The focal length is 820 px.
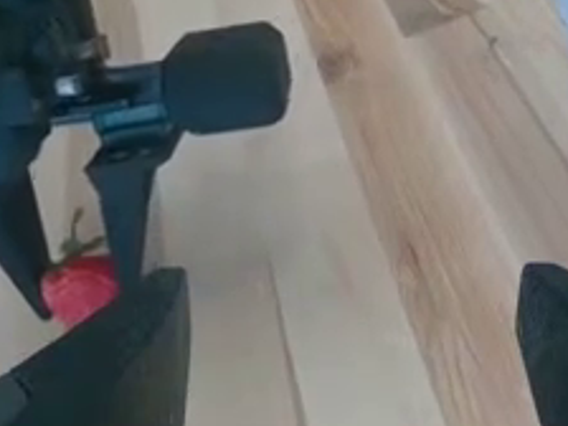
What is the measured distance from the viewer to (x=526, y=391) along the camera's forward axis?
0.265 metres

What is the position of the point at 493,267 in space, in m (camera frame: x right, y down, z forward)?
(0.074, 0.019, 0.296)

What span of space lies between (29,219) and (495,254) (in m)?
0.179

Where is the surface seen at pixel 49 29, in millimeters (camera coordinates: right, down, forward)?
(-70, -55, 243)

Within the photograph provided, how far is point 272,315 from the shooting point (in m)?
0.315

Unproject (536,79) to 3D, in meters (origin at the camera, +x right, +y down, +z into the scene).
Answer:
(0.107, -0.057, 0.346)

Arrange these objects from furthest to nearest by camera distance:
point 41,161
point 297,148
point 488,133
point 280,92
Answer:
point 41,161 → point 297,148 → point 488,133 → point 280,92

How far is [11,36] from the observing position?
0.748 ft

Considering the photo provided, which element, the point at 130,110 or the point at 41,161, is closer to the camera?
the point at 130,110

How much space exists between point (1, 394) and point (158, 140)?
222 mm

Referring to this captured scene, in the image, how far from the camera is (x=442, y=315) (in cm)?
29.2

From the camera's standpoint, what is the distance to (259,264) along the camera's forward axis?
33.2cm

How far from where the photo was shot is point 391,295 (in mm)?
303

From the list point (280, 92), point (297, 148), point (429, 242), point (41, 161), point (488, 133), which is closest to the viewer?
point (280, 92)

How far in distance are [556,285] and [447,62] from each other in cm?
28.6

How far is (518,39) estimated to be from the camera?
0.365 meters

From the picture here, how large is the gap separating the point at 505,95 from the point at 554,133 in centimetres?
3.1

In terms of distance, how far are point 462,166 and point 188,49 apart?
0.122m

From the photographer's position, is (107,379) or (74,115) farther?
(74,115)

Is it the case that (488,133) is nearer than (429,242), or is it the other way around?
(429,242)

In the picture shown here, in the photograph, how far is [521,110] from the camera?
339mm

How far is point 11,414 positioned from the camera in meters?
0.068

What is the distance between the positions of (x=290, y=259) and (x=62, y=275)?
0.294 ft
